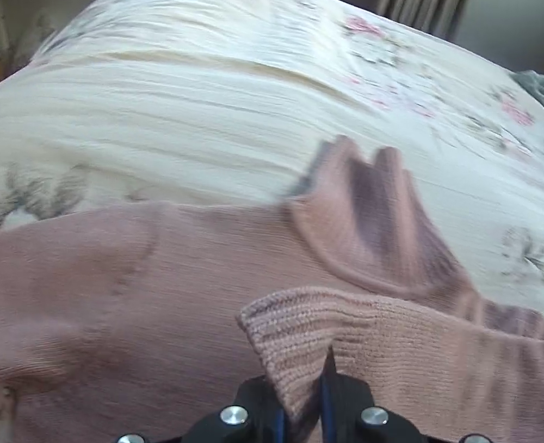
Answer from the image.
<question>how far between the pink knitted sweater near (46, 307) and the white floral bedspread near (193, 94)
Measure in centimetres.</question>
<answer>roughly 27.8 cm</answer>
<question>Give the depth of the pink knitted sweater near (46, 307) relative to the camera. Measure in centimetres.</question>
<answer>roughly 19.3 cm</answer>
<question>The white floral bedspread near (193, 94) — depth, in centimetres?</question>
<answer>roughly 36.9 cm</answer>
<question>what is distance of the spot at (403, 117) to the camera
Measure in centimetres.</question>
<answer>roughly 43.9 cm</answer>
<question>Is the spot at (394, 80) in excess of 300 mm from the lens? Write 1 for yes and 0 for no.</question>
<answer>1</answer>
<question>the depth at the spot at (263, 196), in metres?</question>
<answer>roughly 0.286 m</answer>
